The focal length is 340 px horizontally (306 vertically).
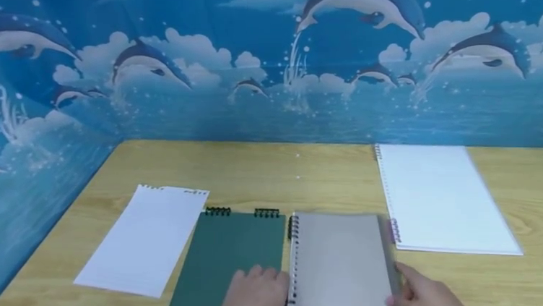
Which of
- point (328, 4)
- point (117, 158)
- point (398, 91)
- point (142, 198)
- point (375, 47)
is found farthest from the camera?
point (117, 158)

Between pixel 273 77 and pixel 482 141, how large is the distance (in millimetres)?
461

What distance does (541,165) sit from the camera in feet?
2.16

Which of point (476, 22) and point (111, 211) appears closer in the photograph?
point (476, 22)

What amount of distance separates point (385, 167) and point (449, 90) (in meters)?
0.20

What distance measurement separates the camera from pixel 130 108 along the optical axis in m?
0.73

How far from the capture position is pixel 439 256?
0.53 metres

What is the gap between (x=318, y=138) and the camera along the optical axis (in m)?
0.76

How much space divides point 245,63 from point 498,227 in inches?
20.05

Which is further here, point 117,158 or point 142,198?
point 117,158

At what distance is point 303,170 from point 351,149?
122mm

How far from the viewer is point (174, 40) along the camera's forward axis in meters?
0.57

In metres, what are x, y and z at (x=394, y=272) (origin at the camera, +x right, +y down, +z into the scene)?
(0.174, 0.184, 0.507)

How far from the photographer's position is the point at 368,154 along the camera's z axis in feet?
2.33

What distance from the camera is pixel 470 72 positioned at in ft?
1.84

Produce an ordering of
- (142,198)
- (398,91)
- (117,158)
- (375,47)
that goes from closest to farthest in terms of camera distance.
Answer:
(375,47) → (398,91) → (142,198) → (117,158)

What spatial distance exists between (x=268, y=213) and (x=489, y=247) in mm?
346

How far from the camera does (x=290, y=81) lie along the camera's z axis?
2.005 ft

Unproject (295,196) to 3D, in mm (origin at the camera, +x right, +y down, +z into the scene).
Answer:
(44, 86, 637)

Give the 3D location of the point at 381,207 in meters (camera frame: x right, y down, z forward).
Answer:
(0.189, 0.103, 0.600)

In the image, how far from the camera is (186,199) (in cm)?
65.5

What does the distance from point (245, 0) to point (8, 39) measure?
1.219 ft

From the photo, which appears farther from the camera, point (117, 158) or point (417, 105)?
point (117, 158)
